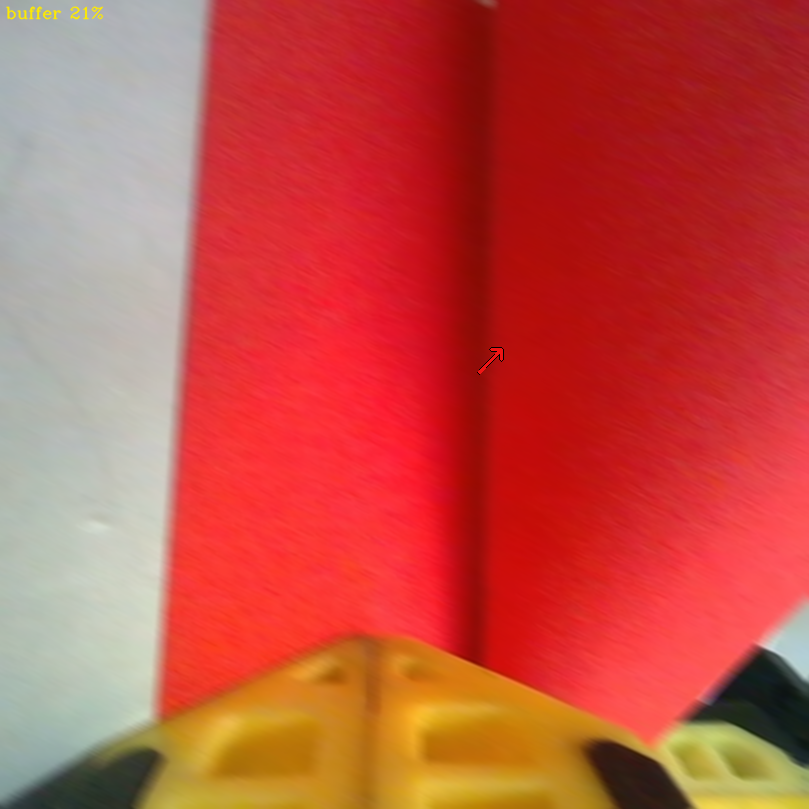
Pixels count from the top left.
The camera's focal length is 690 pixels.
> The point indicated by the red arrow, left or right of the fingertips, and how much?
1.8 centimetres right
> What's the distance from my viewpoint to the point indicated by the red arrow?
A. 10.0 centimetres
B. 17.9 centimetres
A
